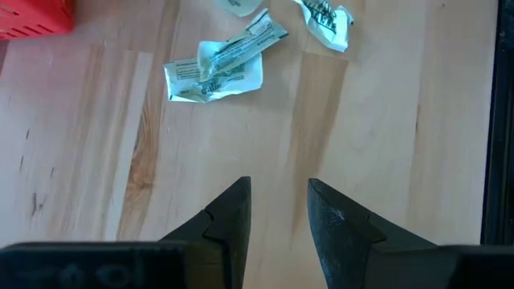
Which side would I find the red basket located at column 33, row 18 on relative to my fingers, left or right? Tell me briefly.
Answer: The red basket? left.
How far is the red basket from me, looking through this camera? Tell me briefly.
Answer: Looks like 14.2cm.
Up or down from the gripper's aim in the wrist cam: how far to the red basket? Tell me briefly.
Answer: 7.3cm up.
